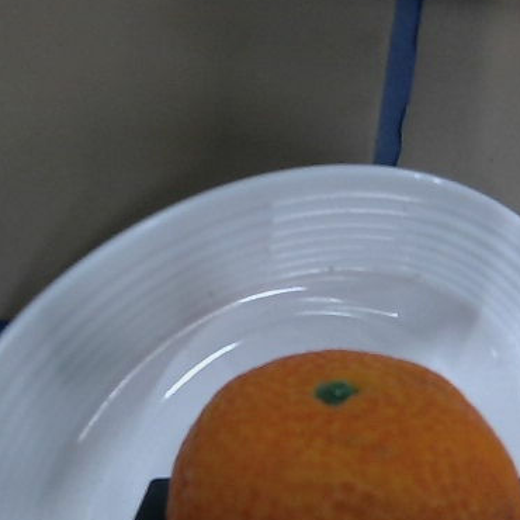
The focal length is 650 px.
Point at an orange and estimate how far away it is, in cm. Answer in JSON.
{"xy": [340, 481], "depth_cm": 11.0}
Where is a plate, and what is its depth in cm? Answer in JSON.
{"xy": [399, 263], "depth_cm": 19.2}
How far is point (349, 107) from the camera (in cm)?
20.5
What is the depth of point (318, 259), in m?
0.181
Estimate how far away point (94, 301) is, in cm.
15.8
